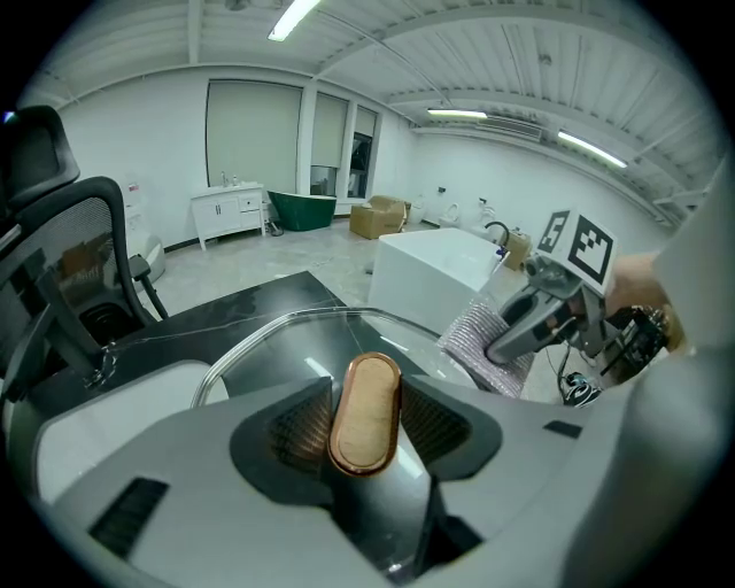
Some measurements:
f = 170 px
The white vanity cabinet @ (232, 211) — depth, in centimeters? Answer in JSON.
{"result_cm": 192.3}
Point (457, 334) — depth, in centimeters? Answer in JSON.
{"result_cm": 18.6}
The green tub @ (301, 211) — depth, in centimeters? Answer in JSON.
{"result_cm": 250.5}
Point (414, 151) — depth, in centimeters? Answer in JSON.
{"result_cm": 395.3}
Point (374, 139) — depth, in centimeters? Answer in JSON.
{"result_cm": 321.5}
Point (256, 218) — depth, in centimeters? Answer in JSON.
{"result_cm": 222.1}
